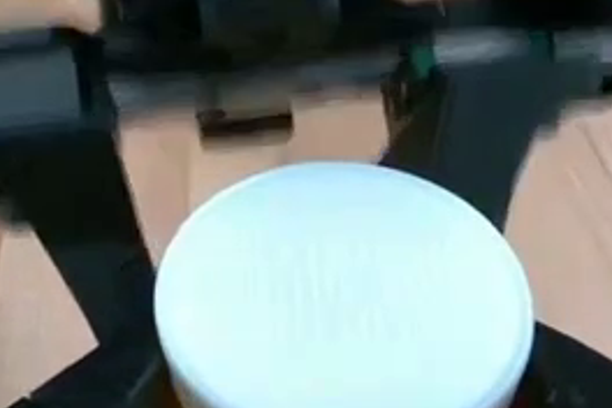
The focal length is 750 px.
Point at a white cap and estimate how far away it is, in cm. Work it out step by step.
Pixel: (341, 293)
Opposite edges: (158, 322), (532, 322)
Span in pixels = 532 - 158 = 374 px
Actual span ≈ 4.4 cm
Distance from the camera = focal length × actual span / span in pixels = 750 × 4.4 / 374 = 8.8 cm
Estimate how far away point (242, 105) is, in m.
0.14
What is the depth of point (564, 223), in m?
0.35
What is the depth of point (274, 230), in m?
0.10
